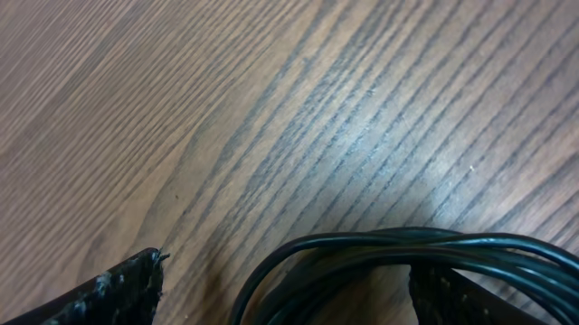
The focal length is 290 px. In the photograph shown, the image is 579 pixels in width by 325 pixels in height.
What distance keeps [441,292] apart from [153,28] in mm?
191

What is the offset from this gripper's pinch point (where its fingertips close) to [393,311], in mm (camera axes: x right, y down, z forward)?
(42, 25, 20)

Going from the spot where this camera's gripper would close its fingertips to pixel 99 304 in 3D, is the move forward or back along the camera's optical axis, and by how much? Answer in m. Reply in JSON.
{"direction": "back", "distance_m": 0.030}

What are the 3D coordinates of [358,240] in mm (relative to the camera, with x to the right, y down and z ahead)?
(27, 31, 117)

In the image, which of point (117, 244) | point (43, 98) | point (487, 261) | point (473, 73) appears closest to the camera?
point (487, 261)

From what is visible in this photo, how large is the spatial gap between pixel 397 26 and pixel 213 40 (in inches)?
3.73

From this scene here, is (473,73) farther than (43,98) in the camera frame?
No

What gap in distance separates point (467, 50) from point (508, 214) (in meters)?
0.07

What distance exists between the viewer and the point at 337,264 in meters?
0.12

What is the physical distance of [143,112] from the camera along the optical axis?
0.16 m

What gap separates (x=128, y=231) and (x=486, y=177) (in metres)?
0.17

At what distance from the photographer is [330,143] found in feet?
0.44

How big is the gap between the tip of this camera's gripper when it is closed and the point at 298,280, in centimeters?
2.8

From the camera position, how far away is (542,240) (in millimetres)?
105

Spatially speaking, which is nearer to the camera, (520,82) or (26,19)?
(520,82)

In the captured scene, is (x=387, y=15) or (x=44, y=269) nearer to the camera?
(x=387, y=15)

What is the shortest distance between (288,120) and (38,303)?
6.58 inches

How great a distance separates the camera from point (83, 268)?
155mm

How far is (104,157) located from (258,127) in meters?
0.09

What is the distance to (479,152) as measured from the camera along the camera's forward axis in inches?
4.65

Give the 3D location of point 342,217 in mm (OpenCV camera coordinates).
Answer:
(22, 23, 127)

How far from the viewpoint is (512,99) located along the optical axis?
4.67 inches

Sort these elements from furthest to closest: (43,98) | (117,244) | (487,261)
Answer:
(43,98) → (117,244) → (487,261)

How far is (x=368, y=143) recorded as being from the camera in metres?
0.13

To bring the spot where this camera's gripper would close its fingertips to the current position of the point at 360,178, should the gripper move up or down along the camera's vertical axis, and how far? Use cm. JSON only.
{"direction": "up", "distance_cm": 2.7}

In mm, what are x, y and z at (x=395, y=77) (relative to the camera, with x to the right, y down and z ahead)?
(47, -39, 132)

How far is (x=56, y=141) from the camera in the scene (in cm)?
17.5
